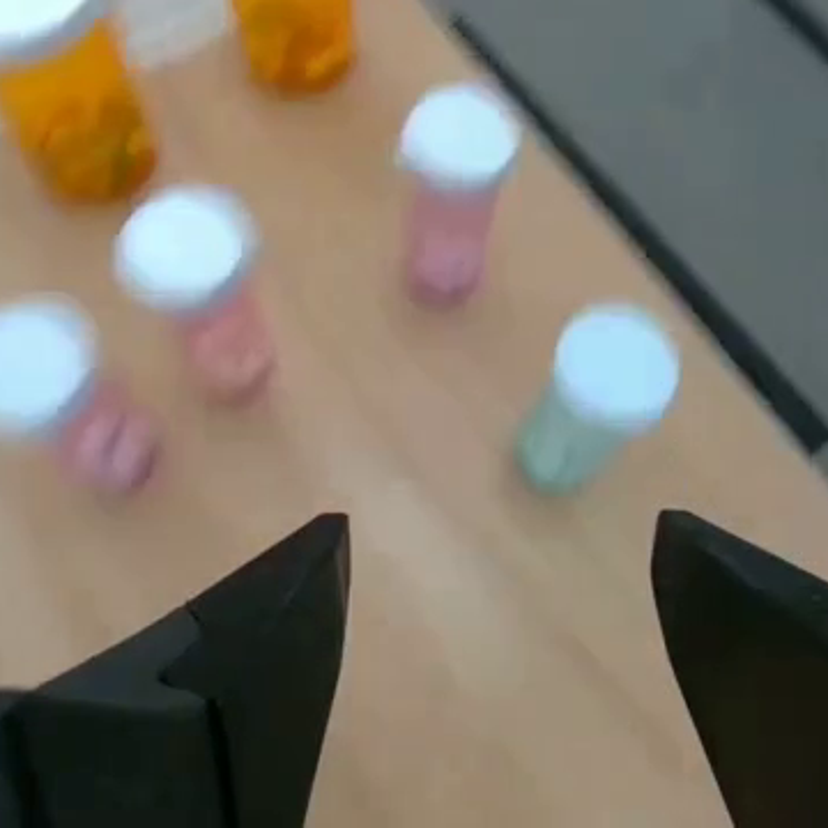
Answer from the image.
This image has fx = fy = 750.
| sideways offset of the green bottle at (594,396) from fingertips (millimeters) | right: 22 |
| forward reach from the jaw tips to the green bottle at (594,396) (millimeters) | 51 |
